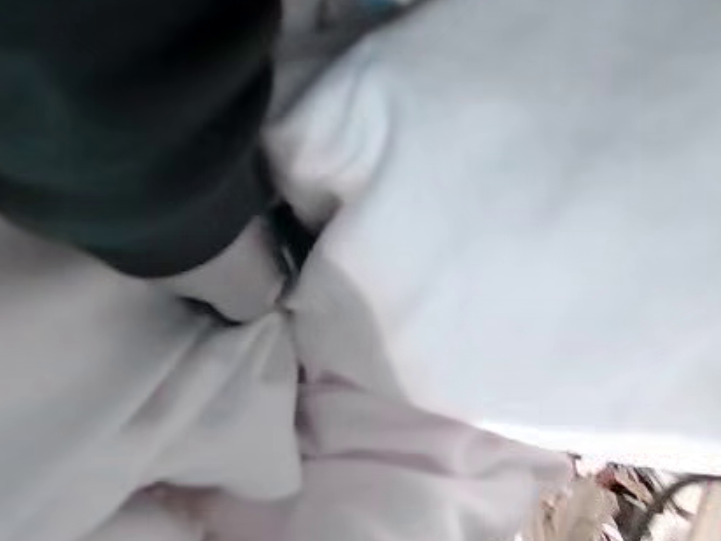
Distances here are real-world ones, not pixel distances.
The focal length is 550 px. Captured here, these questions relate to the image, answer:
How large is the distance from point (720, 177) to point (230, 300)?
8.3cm

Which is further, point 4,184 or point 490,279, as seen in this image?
point 490,279

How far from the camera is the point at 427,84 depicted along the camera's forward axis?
9.0 centimetres

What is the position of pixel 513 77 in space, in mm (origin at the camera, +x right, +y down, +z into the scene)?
(25, -32, 93)

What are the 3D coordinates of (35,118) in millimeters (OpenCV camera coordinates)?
(-47, -22, 80)

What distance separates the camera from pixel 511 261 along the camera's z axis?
0.100 metres

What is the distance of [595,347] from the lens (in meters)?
0.102

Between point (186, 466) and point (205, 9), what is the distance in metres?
0.075

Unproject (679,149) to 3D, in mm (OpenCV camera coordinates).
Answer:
(52, -19, 92)

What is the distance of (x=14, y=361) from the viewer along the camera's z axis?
0.080 metres

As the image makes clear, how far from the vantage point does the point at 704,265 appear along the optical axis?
9.2cm

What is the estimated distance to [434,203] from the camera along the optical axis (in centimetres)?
9.8

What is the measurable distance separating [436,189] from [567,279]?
0.092ft

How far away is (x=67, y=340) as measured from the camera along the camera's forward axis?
0.276ft

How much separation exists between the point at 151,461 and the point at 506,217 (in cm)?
7.4

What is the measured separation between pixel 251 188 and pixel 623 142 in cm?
6.1

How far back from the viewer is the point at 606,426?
106 millimetres

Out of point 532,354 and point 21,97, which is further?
point 532,354

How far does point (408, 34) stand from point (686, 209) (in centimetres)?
5.3

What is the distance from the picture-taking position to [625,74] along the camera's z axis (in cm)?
9.9
